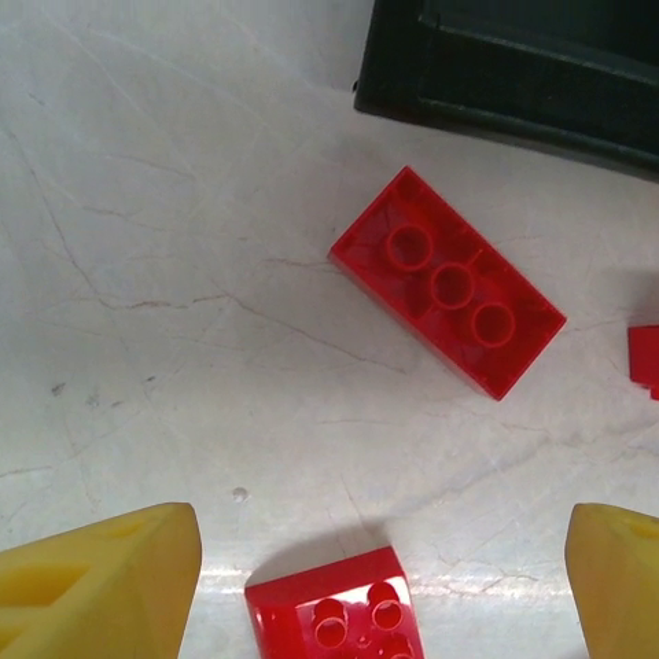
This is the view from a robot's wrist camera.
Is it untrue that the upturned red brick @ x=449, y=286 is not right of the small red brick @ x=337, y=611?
yes

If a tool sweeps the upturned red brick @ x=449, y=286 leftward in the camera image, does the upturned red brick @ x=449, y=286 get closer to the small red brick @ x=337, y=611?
yes

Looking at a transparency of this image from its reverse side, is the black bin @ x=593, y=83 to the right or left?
left

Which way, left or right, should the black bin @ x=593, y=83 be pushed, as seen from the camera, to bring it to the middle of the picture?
left

